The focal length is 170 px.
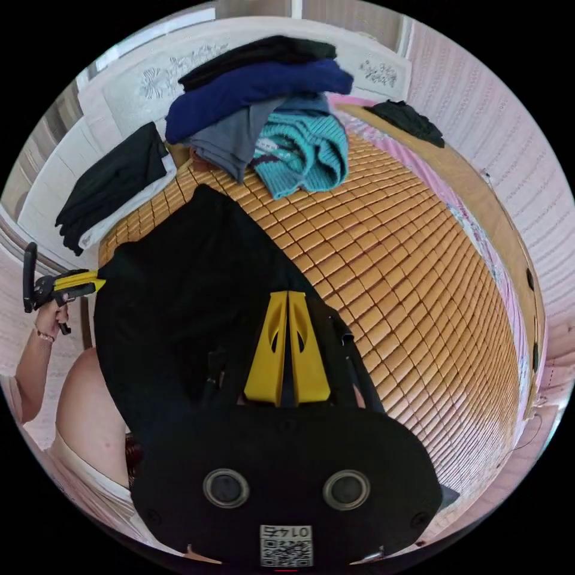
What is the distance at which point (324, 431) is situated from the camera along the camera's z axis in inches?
1.66
